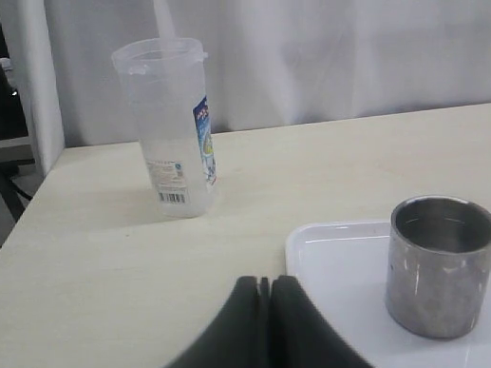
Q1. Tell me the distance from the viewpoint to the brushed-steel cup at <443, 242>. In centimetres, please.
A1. Maybe 35.6 centimetres.

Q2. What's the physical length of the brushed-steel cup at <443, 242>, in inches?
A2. Approximately 4.0 inches.

